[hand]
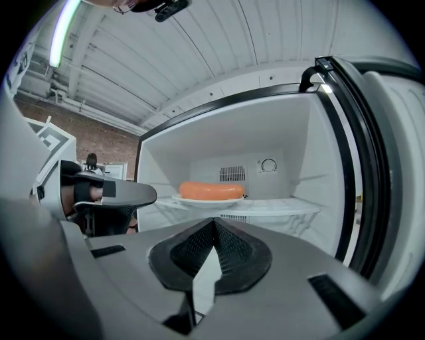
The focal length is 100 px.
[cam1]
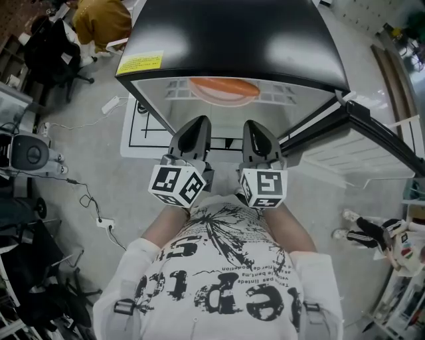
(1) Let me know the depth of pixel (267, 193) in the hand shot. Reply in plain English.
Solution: From the lens, pixel (267, 193) in the hand shot is about 27.1 cm away.
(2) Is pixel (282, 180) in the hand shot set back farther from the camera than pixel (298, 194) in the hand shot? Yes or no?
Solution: Yes.
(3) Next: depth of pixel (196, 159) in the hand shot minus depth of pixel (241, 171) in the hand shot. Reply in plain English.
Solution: Pixel (196, 159) in the hand shot sits deeper in the scene than pixel (241, 171) in the hand shot, by 5.3 cm.
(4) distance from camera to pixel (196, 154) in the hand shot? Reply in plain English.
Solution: The distance between the camera and pixel (196, 154) in the hand shot comes out to 32.1 cm.
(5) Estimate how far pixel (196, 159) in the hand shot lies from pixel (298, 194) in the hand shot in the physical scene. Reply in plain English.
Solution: Pixel (196, 159) in the hand shot lies at a distance from pixel (298, 194) in the hand shot of about 32.1 cm.
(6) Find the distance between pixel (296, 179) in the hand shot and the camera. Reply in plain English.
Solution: From where the picture was taken, pixel (296, 179) in the hand shot is about 18.4 cm away.
